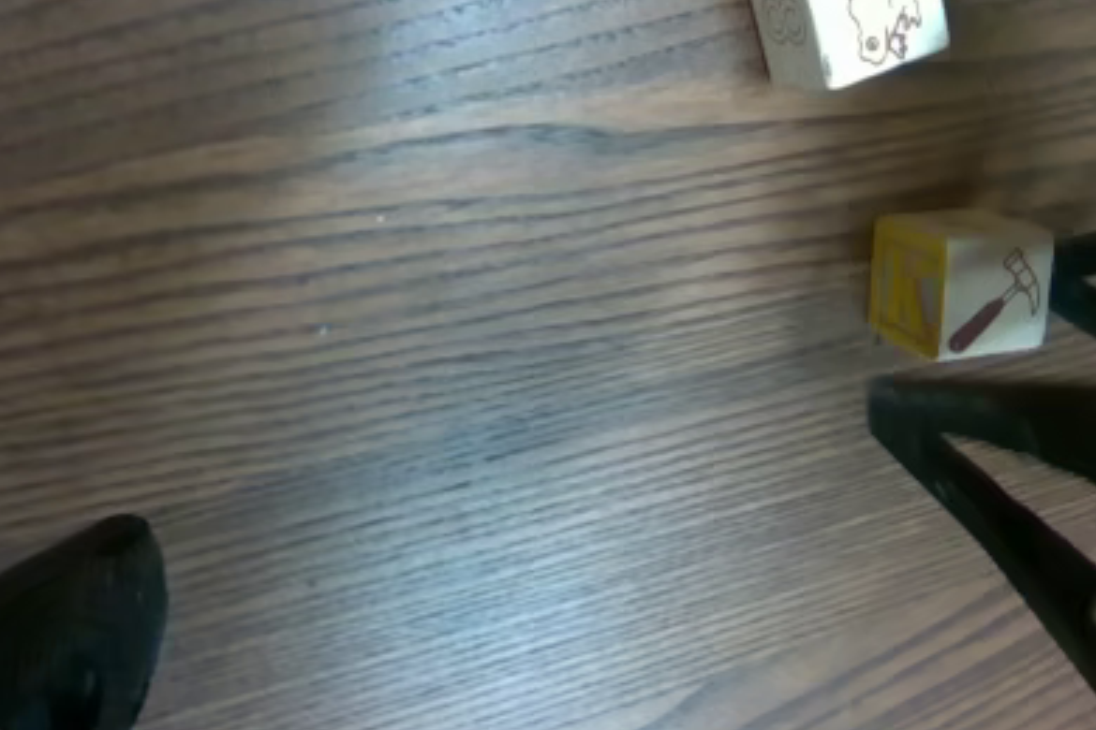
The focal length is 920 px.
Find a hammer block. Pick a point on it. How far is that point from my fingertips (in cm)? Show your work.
Where the fingertips would meet: at (617, 569), depth ≈ 9.5 cm
Hammer block: at (965, 259), depth ≈ 20.6 cm
Ahead = object depth - fingertip depth = 20.6 - 9.5 = 11.1 cm
Right of the fingertips ≈ 7.7 cm
Down from the fingertips ≈ -3.1 cm
Straight-line distance = sqrt(ahead^2 + right^2 + down^2) = sqrt(11.1^2 + 7.7^2 + (-3.1)^2) = 13.9 cm
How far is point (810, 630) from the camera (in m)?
0.257
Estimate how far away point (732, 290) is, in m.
0.224
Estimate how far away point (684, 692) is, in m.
0.248
